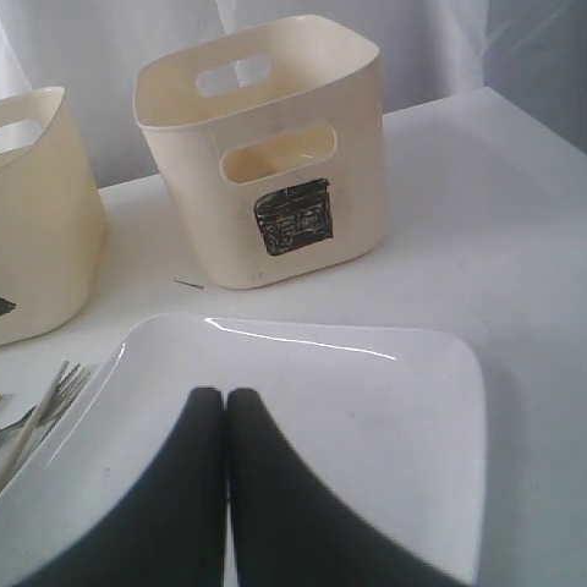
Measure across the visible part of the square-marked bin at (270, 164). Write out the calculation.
Actual size ≈ 13.6 cm
Opposite edges: (167, 185), (380, 119)
Size in the image = √((380 - 167)² + (185 - 119)²) = 223 px
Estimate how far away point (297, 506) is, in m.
0.07
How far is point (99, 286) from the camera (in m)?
0.49
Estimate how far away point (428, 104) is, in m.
0.62
